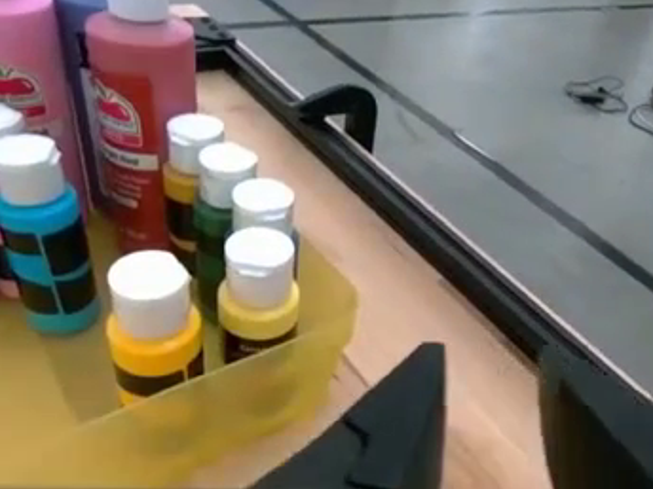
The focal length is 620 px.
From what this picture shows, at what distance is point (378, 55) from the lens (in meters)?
3.142

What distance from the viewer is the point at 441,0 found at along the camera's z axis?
13.193 ft

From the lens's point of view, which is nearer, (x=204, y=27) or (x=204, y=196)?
(x=204, y=196)

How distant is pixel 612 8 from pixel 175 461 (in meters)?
5.021

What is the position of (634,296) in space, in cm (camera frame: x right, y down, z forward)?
(96.2, 16.2, 179.8)

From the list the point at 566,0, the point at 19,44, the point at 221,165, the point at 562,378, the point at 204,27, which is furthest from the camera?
the point at 566,0

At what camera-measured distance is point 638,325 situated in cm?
170.2

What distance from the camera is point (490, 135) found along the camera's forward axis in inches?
101.72

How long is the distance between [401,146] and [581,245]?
809 millimetres

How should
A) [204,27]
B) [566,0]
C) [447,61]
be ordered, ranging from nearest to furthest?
[204,27]
[447,61]
[566,0]

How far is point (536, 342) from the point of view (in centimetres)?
35.2

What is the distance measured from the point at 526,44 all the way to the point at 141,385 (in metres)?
3.732

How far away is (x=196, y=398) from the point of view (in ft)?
0.830

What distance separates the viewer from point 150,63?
0.322 metres

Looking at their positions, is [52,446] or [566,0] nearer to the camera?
[52,446]

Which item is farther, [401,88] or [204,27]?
[401,88]

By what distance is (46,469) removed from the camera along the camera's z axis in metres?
0.236

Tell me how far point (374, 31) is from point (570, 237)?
1.876 m

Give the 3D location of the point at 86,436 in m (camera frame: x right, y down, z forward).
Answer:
(-0.084, 0.069, 0.236)

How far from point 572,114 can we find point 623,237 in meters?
0.997

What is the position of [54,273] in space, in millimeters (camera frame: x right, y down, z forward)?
(-126, 14, 318)

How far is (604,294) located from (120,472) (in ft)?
5.914

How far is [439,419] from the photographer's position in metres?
0.084
